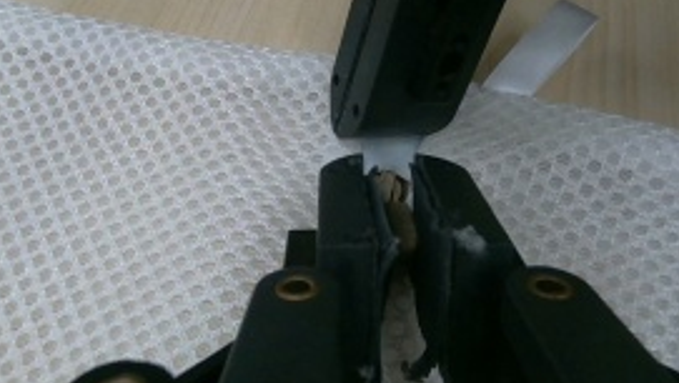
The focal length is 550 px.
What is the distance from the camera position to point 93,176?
11.9 centimetres

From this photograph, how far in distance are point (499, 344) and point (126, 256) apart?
0.246 ft

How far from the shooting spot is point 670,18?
149mm

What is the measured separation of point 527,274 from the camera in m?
0.068

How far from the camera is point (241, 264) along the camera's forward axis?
0.356 ft

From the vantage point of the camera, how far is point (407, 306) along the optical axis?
0.306 ft

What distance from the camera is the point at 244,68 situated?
12.8 cm

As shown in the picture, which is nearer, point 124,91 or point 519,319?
point 519,319

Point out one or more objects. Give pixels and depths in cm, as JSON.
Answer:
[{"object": "white strip", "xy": [547, 51], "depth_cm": 12.3}]

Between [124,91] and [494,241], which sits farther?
[124,91]

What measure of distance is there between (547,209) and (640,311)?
25mm

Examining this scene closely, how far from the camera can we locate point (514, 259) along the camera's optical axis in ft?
0.230

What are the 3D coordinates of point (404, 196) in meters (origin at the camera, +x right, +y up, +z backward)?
(0.012, -0.001, -0.100)

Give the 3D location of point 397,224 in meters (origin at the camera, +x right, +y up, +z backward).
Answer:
(0.010, -0.005, -0.091)

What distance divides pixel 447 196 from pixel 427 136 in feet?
0.083

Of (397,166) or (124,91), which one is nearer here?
(397,166)

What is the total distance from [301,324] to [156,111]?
0.266 ft

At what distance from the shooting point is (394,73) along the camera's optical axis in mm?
102
